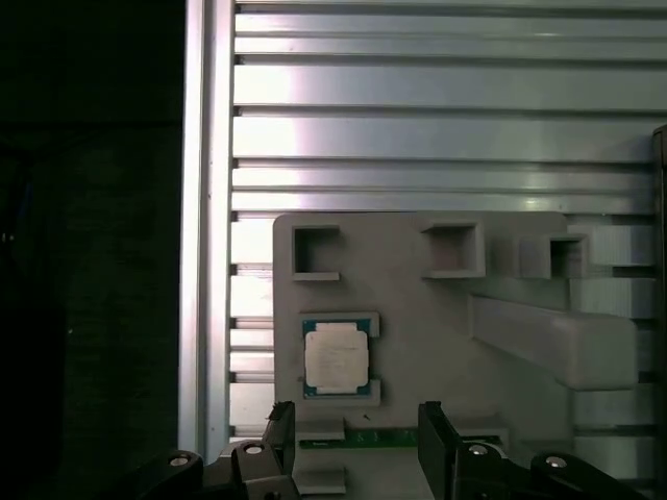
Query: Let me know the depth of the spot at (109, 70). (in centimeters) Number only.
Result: 114.1
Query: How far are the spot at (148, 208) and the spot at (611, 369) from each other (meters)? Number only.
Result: 1.166
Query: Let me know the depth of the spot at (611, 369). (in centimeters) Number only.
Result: 16.2
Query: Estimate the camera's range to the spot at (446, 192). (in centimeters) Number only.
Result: 31.1
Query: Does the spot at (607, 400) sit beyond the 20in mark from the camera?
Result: No
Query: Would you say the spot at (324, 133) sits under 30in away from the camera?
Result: Yes
